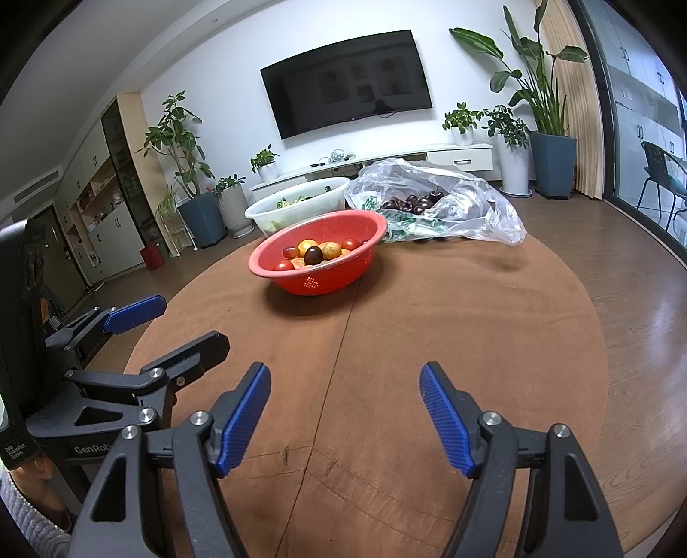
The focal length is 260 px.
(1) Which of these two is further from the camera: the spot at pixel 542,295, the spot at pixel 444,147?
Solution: the spot at pixel 444,147
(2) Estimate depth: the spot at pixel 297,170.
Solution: about 2.20 metres
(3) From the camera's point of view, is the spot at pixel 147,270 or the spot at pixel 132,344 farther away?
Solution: the spot at pixel 147,270
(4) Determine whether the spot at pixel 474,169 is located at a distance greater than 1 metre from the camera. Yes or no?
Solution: yes
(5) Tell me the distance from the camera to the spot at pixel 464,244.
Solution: about 0.36 metres
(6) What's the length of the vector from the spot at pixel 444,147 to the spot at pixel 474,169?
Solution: about 0.29 metres
